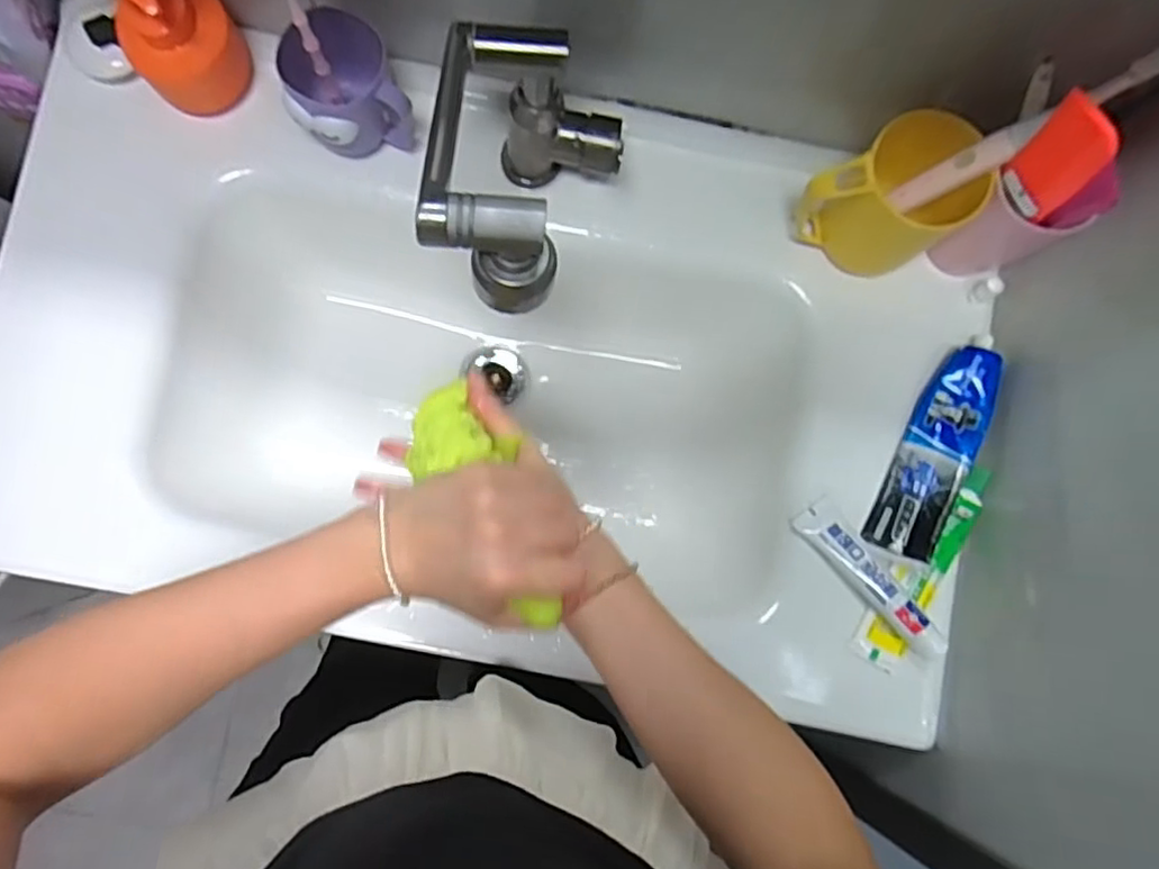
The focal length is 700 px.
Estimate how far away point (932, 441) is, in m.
0.56
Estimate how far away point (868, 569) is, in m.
0.56
